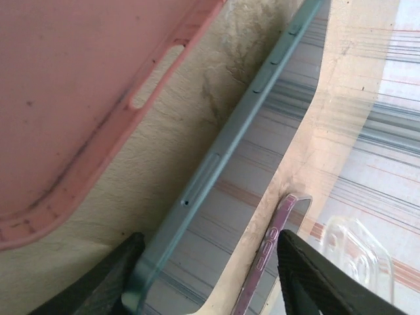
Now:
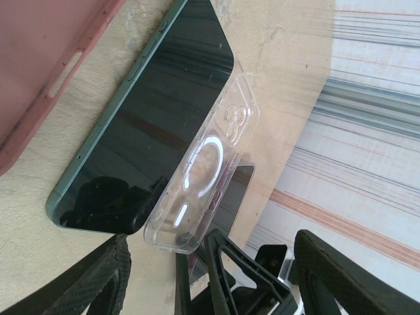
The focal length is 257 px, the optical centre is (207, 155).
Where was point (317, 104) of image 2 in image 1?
[362, 131]
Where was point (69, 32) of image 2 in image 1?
[166, 16]
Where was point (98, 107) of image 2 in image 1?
[179, 125]
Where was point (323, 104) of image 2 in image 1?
[368, 131]
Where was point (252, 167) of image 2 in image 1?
[308, 201]
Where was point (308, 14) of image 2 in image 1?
[374, 31]
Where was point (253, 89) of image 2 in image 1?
[320, 111]
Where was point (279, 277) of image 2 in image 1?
out of view
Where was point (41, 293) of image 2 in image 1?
on the gripper
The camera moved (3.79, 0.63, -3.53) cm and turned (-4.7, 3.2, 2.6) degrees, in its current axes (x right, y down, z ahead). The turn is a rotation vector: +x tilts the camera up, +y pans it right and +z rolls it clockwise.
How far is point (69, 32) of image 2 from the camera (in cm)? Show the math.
Same point in image 1: (166, 16)
Lens distortion: small
Without the rotation = (166, 16) rotated by (4.7, -3.2, -2.6) degrees = (141, -12)
Disparity in x = 141 − 69 = 72 px
Pixels from centre = 141 − 207 = -66 px
Depth = (focal length × move right − pixels from centre × move ahead) ÷ disparity = (257 × 3.79 − (-66) × (-3.53)) ÷ 72 = (974.03 − 232.98) ÷ 72 = 741.05 ÷ 72 = 10.3 cm
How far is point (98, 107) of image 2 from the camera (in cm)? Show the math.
Same point in image 1: (179, 125)
Lens distortion: small
Without the rotation = (179, 125) rotated by (4.7, -3.2, -2.6) degrees = (162, 105)
Disparity in x = 162 − 98 = 64 px
Pixels from centre = 162 − 207 = -45 px
Depth = (focal length × move right − pixels from centre × move ahead) ÷ disparity = (257 × 3.79 − (-45) × (-3.53)) ÷ 64 = (974.03 − 158.85) ÷ 64 = 815.18 ÷ 64 = 12.7 cm
